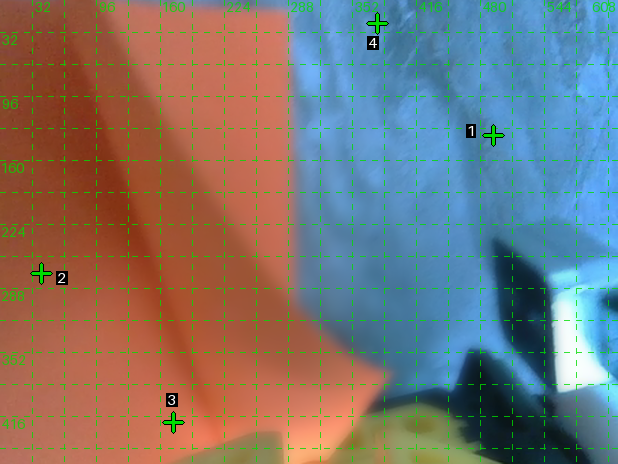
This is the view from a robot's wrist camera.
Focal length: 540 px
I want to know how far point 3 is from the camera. 0.139 meters
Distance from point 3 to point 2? 0.055 meters
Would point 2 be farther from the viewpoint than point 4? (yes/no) no
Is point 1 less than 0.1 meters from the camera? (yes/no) no
